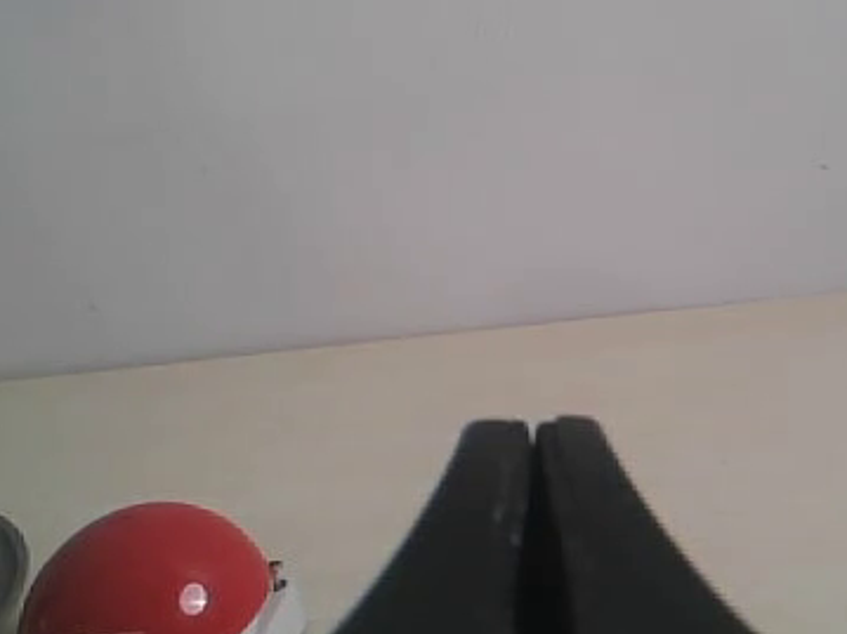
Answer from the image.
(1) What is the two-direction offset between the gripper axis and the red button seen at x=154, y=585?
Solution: Move the gripper 12.8 cm left and 20.4 cm down.
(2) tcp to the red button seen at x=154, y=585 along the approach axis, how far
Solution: Something like 23.8 cm.
